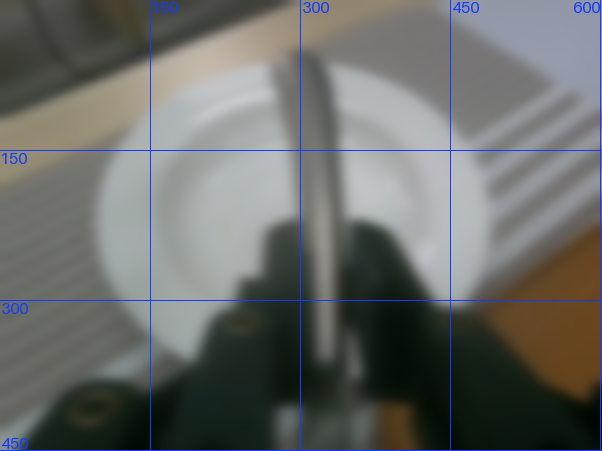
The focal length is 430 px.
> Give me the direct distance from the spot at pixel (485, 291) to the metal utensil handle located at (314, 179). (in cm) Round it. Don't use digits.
eighteen centimetres
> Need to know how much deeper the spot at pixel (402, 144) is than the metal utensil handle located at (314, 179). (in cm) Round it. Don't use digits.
sixteen centimetres
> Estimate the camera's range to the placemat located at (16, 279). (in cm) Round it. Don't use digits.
twenty-four centimetres
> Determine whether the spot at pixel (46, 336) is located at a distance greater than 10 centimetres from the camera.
yes
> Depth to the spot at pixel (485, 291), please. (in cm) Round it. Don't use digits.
twenty-four centimetres
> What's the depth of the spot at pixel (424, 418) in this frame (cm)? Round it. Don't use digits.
seven centimetres
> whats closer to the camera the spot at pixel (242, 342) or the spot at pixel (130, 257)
the spot at pixel (242, 342)
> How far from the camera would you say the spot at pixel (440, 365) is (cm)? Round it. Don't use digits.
six centimetres
